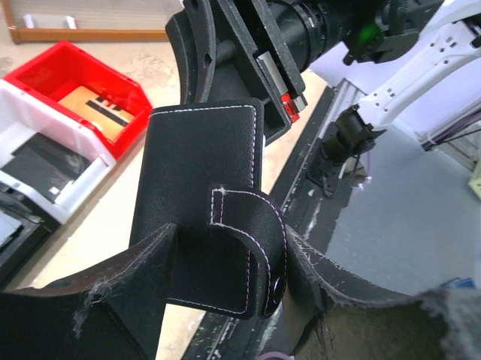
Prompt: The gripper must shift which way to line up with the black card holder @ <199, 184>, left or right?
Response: left

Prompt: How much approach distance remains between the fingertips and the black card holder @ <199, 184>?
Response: approximately 0.02 metres

